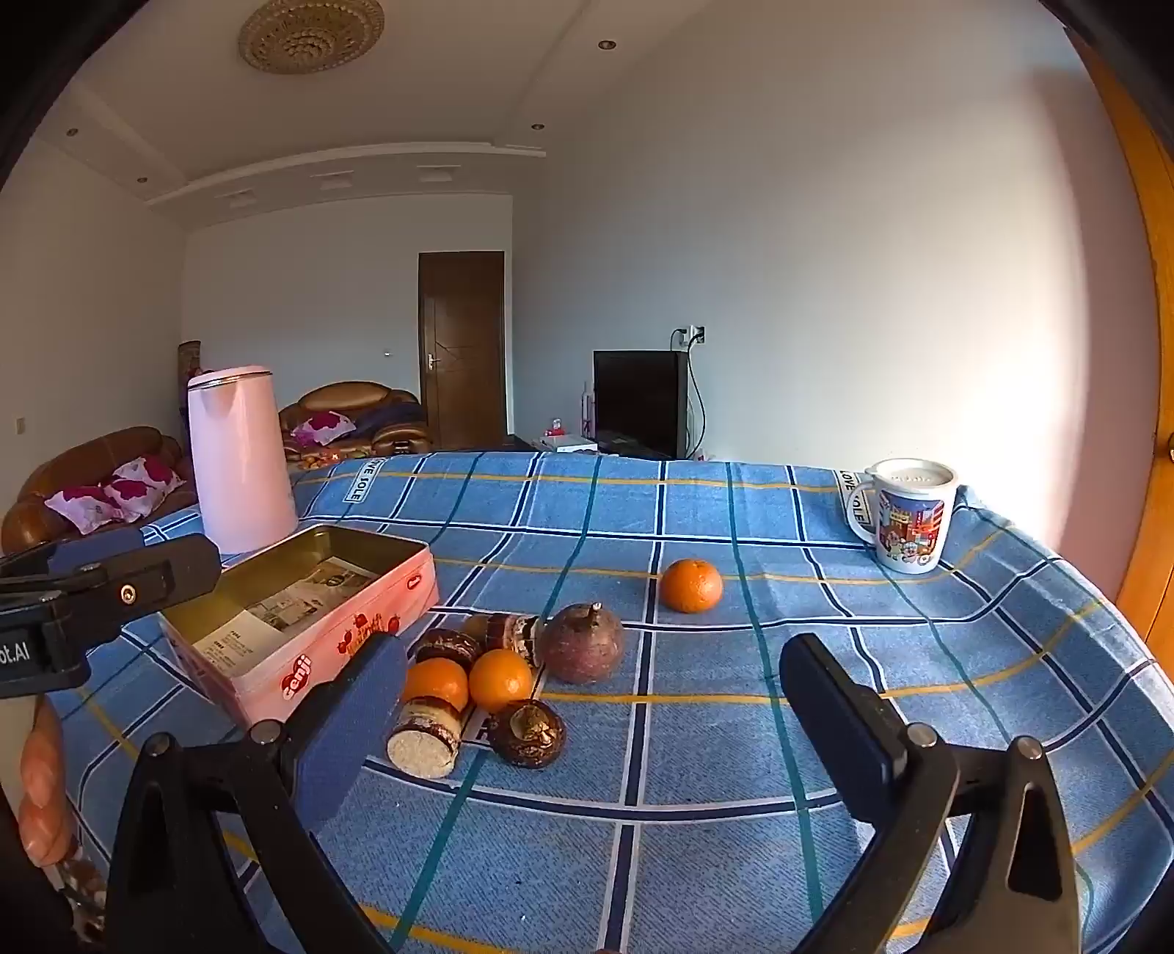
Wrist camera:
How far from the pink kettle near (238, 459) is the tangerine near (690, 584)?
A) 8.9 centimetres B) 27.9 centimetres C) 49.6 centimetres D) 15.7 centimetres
C
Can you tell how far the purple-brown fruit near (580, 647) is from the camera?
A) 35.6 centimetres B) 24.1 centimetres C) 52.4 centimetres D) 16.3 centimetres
B
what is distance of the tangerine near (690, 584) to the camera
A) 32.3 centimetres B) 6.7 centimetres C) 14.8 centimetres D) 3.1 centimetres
A
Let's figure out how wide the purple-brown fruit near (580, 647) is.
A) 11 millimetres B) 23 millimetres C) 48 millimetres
C
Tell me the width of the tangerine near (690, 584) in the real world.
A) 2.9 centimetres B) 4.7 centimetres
B
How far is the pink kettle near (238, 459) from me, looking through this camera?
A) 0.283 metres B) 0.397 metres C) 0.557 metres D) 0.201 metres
B
